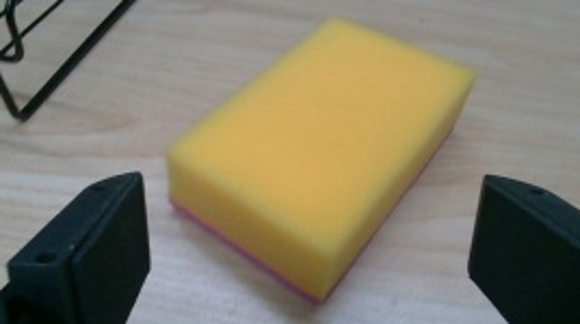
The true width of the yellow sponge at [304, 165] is sixty-nine millimetres.
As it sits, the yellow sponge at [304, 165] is thirty-two millimetres tall.
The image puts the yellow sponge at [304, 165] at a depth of one hundred fifty-three millimetres.
